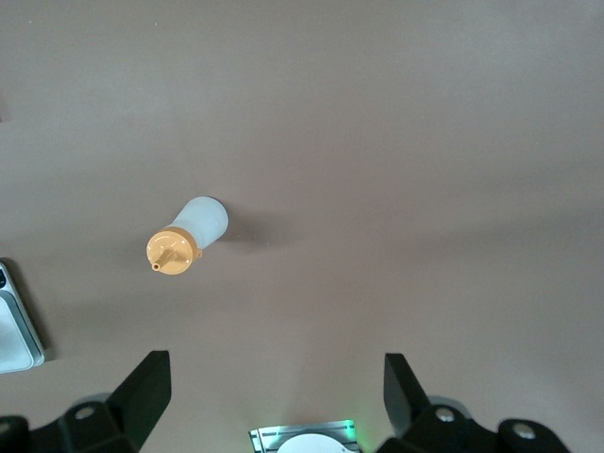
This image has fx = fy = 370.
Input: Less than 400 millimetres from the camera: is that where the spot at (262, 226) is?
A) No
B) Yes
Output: A)
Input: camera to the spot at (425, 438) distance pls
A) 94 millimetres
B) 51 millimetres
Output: A)
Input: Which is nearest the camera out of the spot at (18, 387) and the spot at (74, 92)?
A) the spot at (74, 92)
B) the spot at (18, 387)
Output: A)
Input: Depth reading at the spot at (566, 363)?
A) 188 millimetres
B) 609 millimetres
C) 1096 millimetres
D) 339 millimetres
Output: B)
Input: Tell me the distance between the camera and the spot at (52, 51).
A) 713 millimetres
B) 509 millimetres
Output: B)
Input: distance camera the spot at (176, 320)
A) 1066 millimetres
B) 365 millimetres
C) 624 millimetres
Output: C)
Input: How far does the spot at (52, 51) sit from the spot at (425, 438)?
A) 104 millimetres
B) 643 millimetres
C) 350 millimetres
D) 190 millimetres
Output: B)
